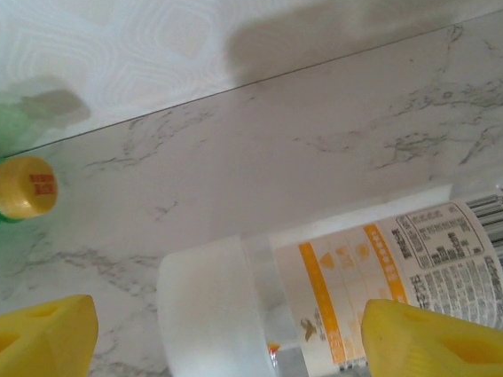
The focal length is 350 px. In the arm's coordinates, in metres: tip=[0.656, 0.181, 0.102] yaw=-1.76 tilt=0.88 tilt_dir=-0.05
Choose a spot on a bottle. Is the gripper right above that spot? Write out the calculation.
Bottle: at (260, 310)
Where the gripper would land: (241, 320)
Gap right in the image ~ 0.006 m
Gap up in the image ~ 0.003 m
Image right, in the arm's axes = (cos(yaw), sin(yaw)) = (cos(-1.76), sin(-1.76)) = (-0.188, -0.982)
Image up, in the arm's axes = (-sin(yaw), cos(yaw)) = (0.982, -0.188)
Move = gap right * image right + gap up * image up = 0.006 * (-0.188, -0.982) + 0.003 * (0.982, -0.188) = (0.002, -0.006) m
Target = tip + move = (0.656, 0.181) + (0.002, -0.006) = (0.658, 0.175) m
Length of the move = sqrt(0.002**2 + (-0.006)**2) = 0.006 m
Lined up (within 0.02 m)? 0.006 < 0.02, so yes
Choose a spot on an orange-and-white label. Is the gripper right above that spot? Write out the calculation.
Orange-and-white label: at (429, 258)
Where the gripper would land: (241, 320)
Gap right in the image ~ 0.059 m
Gap up in the image ~ 0.017 m
Image right, in the arm's axes = (cos(yaw), sin(yaw)) = (cos(-1.76), sin(-1.76)) = (-0.188, -0.982)
Image up, in the arm's axes = (-sin(yaw), cos(yaw)) = (0.982, -0.188)
Move = gap right * image right + gap up * image up = 0.059 * (-0.188, -0.982) + 0.017 * (0.982, -0.188) = (0.006, -0.061) m
Target = tip + move = (0.656, 0.181) + (0.006, -0.061) = (0.662, 0.120) m
Length of the move = sqrt(0.006**2 + (-0.061)**2) = 0.061 m
Lined up (within 0.02 m)? 0.061 >= 0.02, so no
